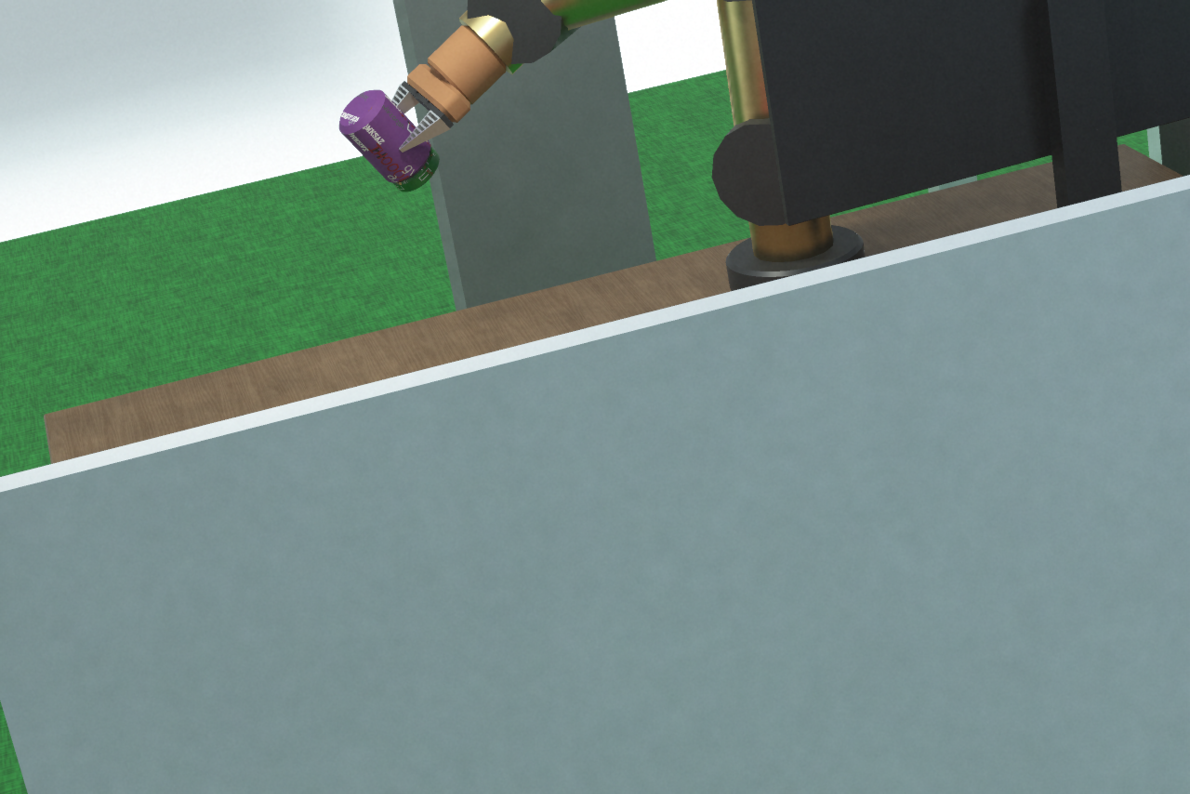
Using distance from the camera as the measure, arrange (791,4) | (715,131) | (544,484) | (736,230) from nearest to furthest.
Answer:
1. (544,484)
2. (791,4)
3. (736,230)
4. (715,131)

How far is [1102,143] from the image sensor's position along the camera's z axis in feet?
7.69

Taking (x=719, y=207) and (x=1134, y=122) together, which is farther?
(x=719, y=207)

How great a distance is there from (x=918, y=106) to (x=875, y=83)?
0.164ft

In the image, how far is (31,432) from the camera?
502.0 centimetres

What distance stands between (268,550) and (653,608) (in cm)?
20.9

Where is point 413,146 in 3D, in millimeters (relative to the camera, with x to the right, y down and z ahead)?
(-185, -256, 2598)

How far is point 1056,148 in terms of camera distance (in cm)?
234.7

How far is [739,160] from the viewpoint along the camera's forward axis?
2.44m

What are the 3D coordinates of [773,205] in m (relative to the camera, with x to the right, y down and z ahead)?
(0.172, -0.184, 2.448)

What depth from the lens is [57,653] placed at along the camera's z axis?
1272mm

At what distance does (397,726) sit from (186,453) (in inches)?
7.55

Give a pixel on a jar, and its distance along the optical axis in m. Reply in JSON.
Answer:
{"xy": [384, 138], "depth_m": 2.594}

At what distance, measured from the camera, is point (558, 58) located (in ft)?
10.90

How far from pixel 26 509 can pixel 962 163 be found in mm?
1284

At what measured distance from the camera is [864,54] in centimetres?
227.4

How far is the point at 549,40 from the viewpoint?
2.58m

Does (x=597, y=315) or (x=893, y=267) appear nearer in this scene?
(x=893, y=267)
